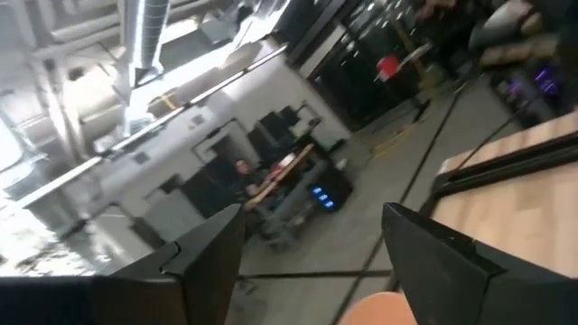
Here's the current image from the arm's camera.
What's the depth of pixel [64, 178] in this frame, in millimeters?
3367 mm or so.
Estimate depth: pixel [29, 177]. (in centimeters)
329.1 cm, roughly.
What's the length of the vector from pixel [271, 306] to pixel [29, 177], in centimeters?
Close to 308.4 cm.
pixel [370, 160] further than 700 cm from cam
nope
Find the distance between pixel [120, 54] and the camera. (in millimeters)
Estimated at 3253 mm.
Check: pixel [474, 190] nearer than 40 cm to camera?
nope
